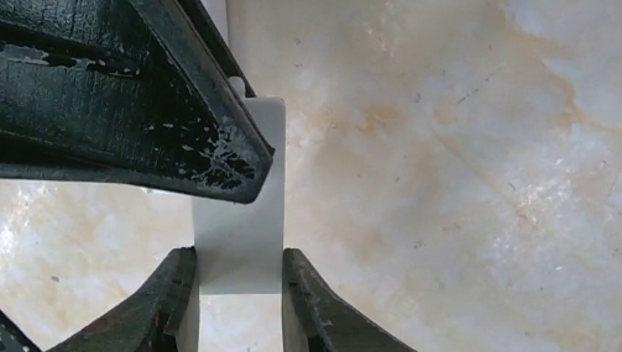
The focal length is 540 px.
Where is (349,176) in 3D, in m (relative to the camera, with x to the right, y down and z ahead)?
(0.014, 0.000, 0.207)

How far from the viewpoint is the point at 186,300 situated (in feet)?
0.34

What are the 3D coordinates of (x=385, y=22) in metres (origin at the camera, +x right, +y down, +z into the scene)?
(0.025, -0.053, 0.191)

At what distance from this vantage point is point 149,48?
0.09 m

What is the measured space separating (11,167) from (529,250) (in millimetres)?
173

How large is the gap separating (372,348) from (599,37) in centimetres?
14.5

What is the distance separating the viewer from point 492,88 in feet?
0.62

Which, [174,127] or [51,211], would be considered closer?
[174,127]

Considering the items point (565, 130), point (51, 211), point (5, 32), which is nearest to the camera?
point (5, 32)

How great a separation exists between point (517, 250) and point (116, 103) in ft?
0.52

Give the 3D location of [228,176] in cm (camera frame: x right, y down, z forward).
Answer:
(-1.7, 0.0, 10.5)

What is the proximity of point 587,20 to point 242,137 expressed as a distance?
0.13 meters

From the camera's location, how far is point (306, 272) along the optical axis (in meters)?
0.12

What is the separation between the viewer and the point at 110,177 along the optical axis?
0.10m

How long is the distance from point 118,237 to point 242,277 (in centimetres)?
11.5

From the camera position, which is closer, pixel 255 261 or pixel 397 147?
pixel 255 261

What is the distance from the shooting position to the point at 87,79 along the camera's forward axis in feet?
0.29

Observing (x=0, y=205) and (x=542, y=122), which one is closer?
(x=542, y=122)

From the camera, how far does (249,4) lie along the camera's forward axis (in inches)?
7.88

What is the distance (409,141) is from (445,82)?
0.02 m

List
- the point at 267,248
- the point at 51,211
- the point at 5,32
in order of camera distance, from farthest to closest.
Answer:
the point at 51,211 → the point at 267,248 → the point at 5,32

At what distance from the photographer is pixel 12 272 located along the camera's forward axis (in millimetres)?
260

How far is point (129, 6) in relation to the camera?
0.269 ft
